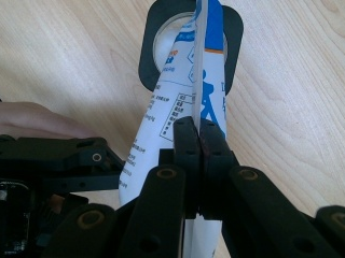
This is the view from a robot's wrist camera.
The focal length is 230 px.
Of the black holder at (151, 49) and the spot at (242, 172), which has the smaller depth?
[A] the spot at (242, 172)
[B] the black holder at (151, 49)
A
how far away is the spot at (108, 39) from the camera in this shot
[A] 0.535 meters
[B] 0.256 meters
B
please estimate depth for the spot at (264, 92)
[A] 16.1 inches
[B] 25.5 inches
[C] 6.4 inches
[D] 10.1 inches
D
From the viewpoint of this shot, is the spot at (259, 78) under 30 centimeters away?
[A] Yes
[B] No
A
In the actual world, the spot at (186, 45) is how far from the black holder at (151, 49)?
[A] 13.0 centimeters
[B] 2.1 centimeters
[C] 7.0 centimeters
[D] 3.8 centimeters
D
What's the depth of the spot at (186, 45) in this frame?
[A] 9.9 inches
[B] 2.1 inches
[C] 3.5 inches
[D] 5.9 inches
D
